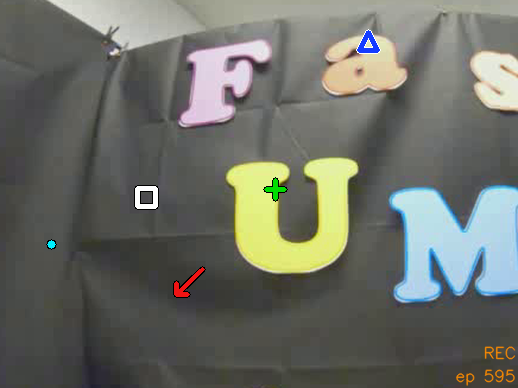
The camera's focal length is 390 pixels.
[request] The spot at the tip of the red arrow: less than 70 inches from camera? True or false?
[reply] True
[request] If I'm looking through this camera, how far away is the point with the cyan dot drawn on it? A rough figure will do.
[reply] 42 inches
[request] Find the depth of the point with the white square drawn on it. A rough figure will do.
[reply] 45 inches
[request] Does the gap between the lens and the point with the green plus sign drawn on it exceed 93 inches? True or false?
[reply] False
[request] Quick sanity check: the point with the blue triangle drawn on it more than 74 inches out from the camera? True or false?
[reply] False
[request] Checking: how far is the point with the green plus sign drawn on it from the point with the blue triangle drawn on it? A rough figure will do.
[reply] 24 inches
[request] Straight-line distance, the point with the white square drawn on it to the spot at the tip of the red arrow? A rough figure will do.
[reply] 14 inches
